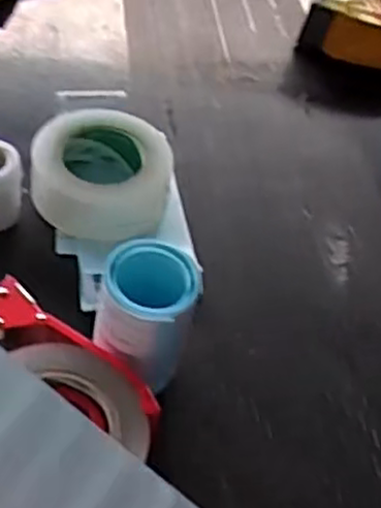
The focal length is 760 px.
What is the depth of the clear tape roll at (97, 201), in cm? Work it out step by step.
Opposite edges: (29, 175), (173, 175)
Actual size ≈ 12.8 cm
Apparent size = 173 − 29 = 144 px
Depth = focal length × actual size / apparent size = 760 × 12.8 / 144 = 67.6 cm
